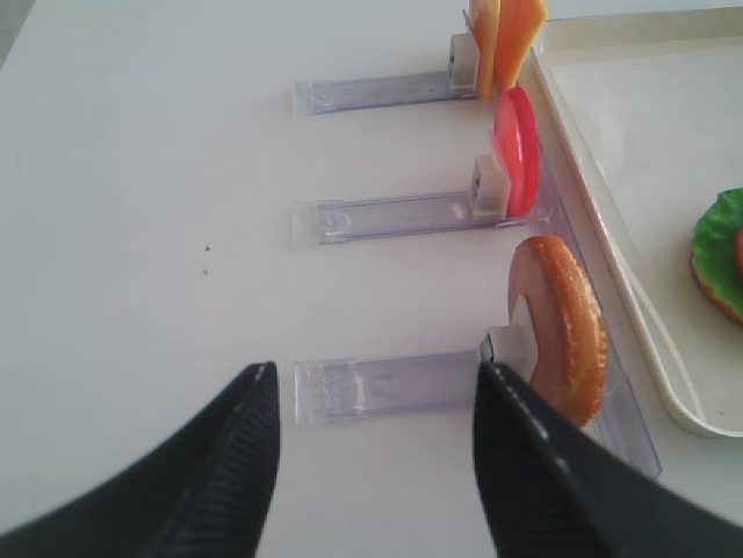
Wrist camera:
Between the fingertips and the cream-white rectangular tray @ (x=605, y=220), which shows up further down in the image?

the fingertips

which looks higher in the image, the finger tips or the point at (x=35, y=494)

the finger tips

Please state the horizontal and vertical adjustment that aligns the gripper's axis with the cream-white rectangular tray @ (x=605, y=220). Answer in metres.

0.161 m to the right; 0.052 m down

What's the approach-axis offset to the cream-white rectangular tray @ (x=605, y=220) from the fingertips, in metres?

0.268 m

